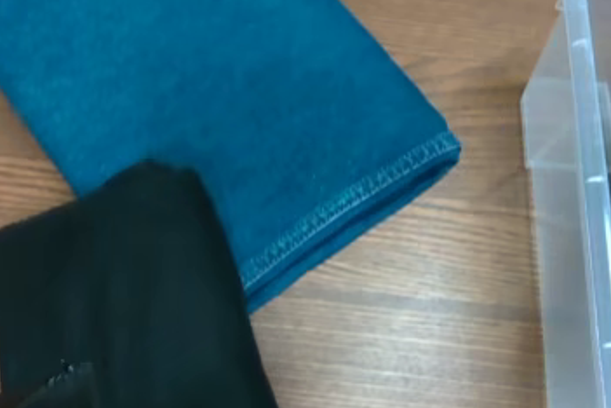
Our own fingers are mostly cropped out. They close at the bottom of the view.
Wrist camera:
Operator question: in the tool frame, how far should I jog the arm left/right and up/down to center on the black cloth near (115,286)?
left 0.134 m, down 0.106 m
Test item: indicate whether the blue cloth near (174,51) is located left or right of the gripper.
left
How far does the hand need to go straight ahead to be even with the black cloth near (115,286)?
0.180 m
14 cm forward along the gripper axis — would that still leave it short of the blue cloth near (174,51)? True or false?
true
